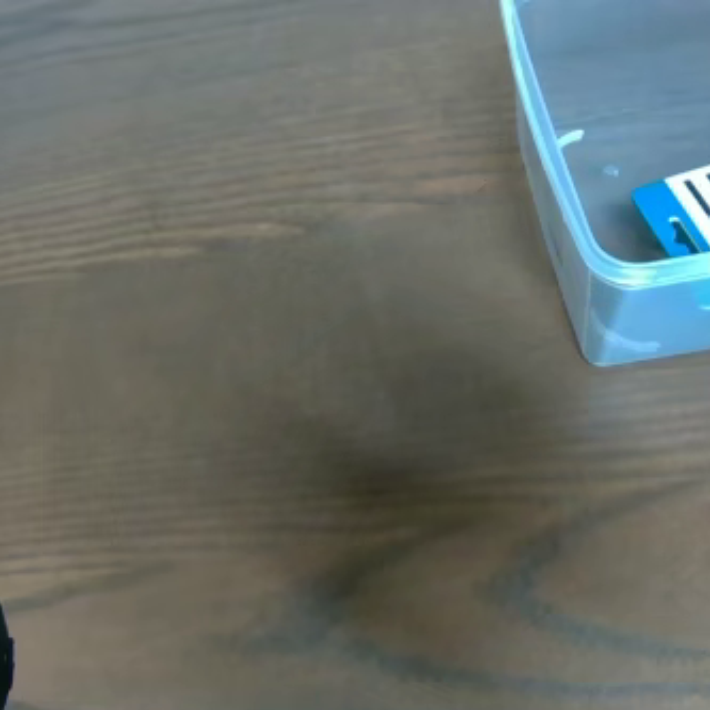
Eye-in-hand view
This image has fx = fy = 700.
You're looking through the wrist camera. How would you move to aim straight at the container located at 670,84 in m?
right by 0.168, then up by 0.052
Along the approach direction, how far is the container located at 670,84 past the fingertips in m? Just the number.
0.379
